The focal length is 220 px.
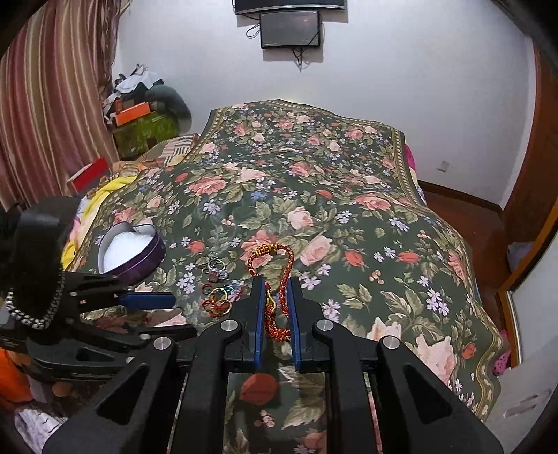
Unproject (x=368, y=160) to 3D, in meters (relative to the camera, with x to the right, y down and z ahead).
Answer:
(0.315, -0.229, 0.624)

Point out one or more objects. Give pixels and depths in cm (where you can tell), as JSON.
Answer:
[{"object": "red-and-gold braided cord bracelet", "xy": [276, 255]}, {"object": "floral bedspread", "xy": [349, 210], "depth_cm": 25.4}]

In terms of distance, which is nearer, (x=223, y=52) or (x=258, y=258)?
(x=258, y=258)

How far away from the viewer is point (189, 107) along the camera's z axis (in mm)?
1532

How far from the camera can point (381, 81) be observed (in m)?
1.039

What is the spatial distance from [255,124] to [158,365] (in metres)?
0.785

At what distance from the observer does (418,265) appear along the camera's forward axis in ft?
0.561

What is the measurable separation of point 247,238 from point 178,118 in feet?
6.007

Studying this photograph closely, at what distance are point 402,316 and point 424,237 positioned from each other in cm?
12.5

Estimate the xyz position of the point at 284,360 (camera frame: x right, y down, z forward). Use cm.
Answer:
(0.9, 8.7, 12.6)

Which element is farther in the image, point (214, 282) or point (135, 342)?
point (214, 282)

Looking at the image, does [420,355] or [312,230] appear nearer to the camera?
[420,355]

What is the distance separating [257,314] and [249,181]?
0.277 m

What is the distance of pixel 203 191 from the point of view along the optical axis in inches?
12.79

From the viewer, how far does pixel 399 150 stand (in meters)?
0.644

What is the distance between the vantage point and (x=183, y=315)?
0.666ft

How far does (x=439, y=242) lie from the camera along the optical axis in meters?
0.211

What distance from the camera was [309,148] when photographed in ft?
2.043
